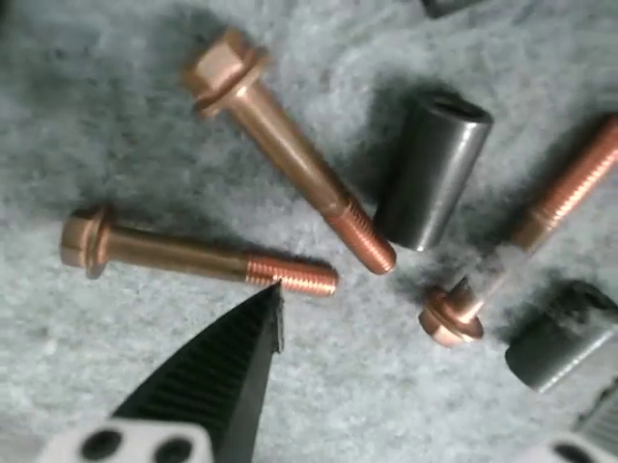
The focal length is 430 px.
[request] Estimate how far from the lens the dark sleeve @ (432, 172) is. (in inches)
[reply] 3.8 inches
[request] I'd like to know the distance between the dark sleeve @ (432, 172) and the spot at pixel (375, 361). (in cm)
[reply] 8.2 centimetres
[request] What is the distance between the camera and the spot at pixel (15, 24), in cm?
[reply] 9.4 centimetres
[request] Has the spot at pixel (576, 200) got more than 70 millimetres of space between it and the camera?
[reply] yep
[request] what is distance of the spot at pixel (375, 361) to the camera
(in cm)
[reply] 15.3 centimetres
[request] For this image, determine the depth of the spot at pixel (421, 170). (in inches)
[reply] 3.8 inches
